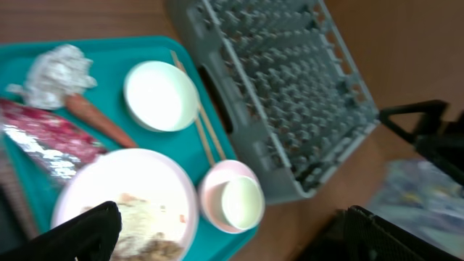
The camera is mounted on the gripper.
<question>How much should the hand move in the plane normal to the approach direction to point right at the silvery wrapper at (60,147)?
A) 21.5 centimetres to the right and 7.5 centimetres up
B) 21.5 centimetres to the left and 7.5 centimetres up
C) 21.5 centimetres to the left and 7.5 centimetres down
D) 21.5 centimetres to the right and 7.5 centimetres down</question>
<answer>C) 21.5 centimetres to the left and 7.5 centimetres down</answer>
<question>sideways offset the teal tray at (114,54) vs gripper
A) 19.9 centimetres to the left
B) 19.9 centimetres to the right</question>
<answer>A) 19.9 centimetres to the left</answer>
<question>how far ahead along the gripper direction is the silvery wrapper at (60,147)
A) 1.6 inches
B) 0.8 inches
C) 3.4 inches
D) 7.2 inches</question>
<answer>D) 7.2 inches</answer>
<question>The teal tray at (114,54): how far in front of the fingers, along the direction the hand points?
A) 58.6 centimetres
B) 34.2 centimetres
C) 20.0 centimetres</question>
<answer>B) 34.2 centimetres</answer>
